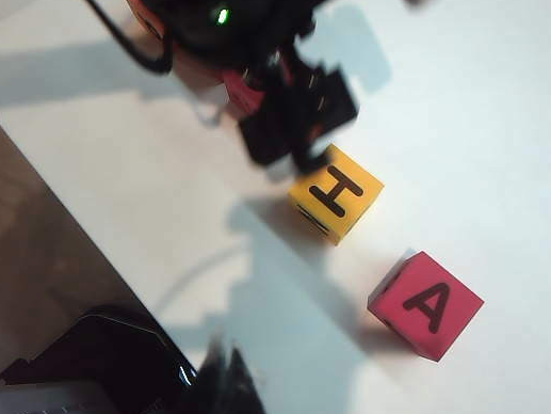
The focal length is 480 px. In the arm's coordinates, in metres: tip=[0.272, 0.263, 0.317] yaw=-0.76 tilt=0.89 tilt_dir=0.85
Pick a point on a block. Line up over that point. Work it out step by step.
Block: pixel (423, 302)
Where the gripper would land: (279, 345)
Gap right in the image: about 0.097 m
Gap up in the image: about 0.030 m
Image right, in the arm's axes = (cos(yaw), sin(yaw)) = (cos(-0.76), sin(-0.76)) = (0.725, -0.689)
Image up, in the arm's axes = (-sin(yaw), cos(yaw)) = (0.689, 0.725)
Move = gap right * image right + gap up * image up = 0.097 * (0.725, -0.689) + 0.030 * (0.689, 0.725) = (0.091, -0.045) m
New position = tip + move = (0.272, 0.263) + (0.091, -0.045) = (0.363, 0.218) m
Distance to move = sqrt(0.091^2 + (-0.045)^2) = 0.102 m
Lined up to begin with (within 0.02 m)? 0.102 >= 0.02, so no
